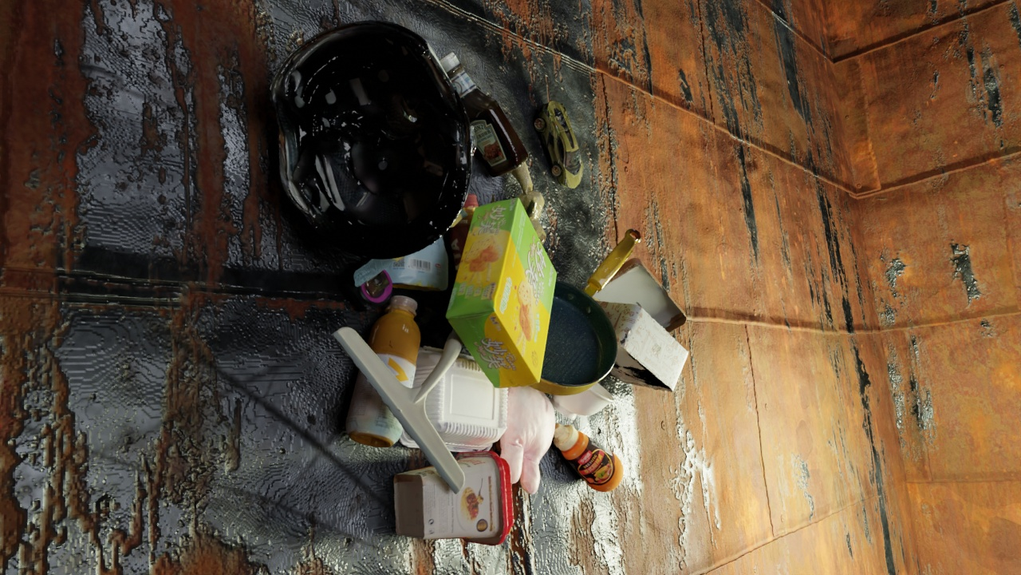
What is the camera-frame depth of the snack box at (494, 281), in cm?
98.9
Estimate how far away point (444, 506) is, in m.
0.87
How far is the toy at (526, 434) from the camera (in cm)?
107.9
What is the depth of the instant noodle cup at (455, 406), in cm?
99.7
